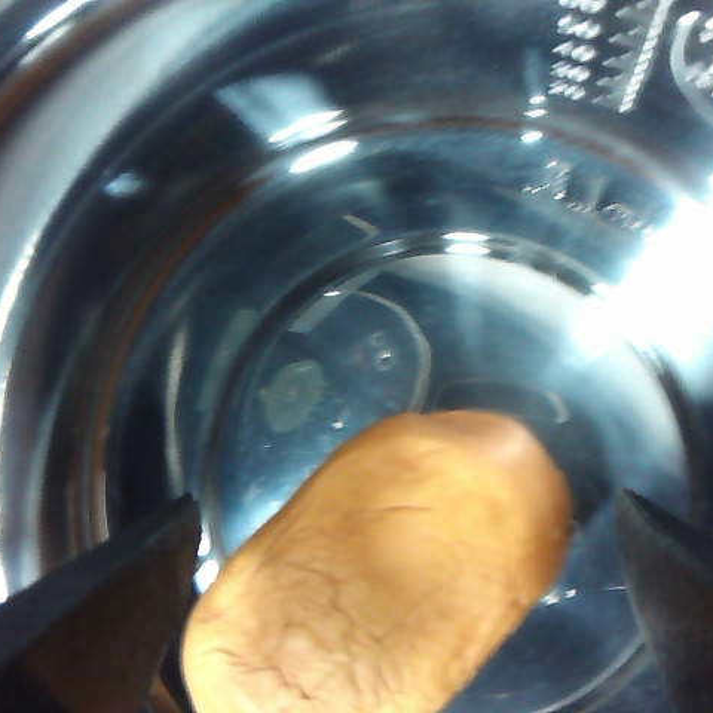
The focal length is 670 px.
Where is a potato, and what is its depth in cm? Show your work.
Pixel: (370, 600)
Endpoints: (290, 500), (471, 678)
Size in the image = √((471 - 290)² + (678 - 500)²) = 254 px
Actual size ≈ 4.5 cm
Depth = focal length · actual size / size in the image = 670 · 4.5 / 254 = 11.9 cm
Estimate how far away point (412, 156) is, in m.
0.170
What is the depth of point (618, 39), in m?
0.120
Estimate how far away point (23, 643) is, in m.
0.075
